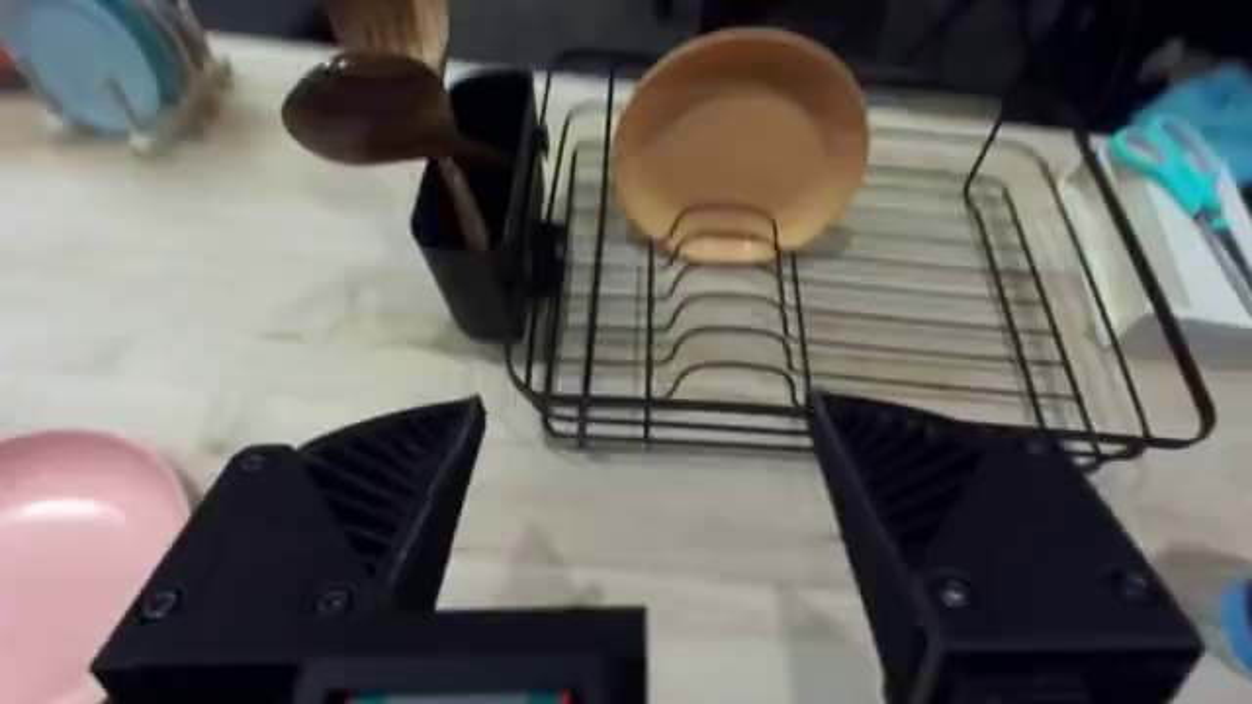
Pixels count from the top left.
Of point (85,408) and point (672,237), point (672,237) is higher.
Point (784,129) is 96 millimeters above the table.
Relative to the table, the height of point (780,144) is 86 millimeters.
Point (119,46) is 82 millimeters above the table.
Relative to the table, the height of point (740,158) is 73 millimeters.
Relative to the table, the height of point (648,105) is 111 millimeters.
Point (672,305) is 0 millimeters above the table.
